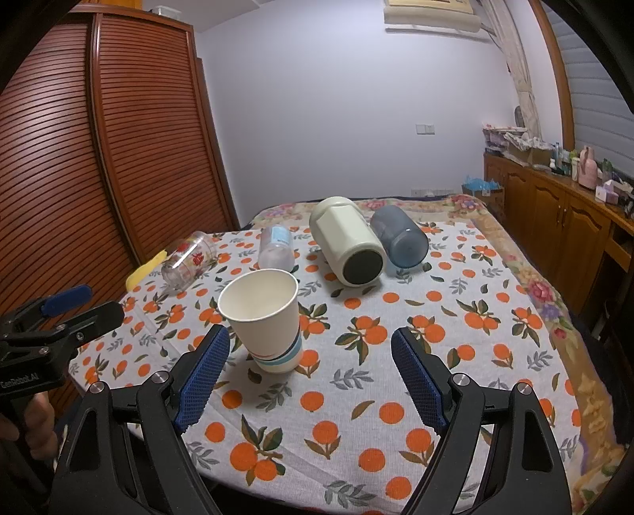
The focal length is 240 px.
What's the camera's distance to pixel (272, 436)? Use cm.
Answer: About 16.2 cm from the camera.
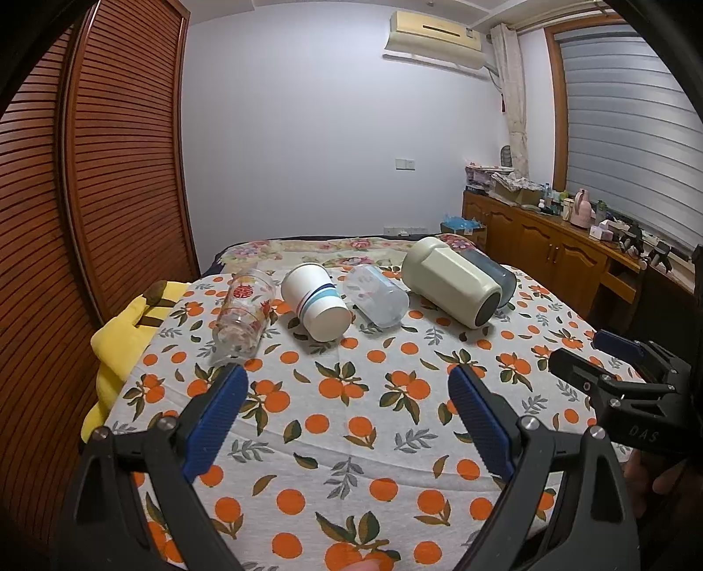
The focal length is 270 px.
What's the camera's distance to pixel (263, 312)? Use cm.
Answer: About 30.3 cm from the camera.
